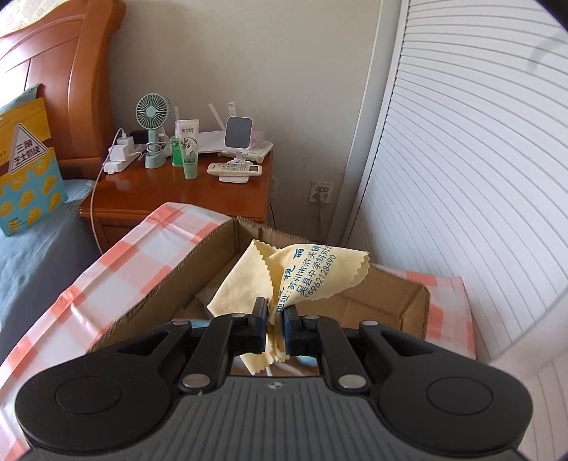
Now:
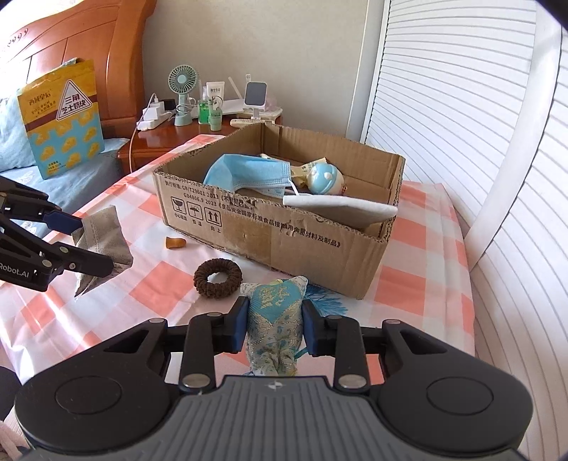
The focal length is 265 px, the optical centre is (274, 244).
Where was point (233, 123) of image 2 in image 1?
[210, 170]
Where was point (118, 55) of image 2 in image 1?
[80, 81]
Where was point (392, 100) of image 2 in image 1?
[405, 144]
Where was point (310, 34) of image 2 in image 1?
[308, 53]
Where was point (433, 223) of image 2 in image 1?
hidden
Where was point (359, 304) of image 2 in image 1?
out of view
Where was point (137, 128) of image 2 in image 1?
[103, 170]
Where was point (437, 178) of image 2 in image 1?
[456, 271]
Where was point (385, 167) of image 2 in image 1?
[400, 297]
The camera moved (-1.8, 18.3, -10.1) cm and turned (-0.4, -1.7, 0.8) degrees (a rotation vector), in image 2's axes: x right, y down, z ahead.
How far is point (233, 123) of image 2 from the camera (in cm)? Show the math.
In image 1: (210, 170)
Lens distortion: too large to triangulate
Estimated depth ≈ 73.0 cm
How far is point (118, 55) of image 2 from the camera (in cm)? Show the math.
In image 1: (80, 81)
Lens distortion: too large to triangulate
Estimated depth ≈ 60.5 cm
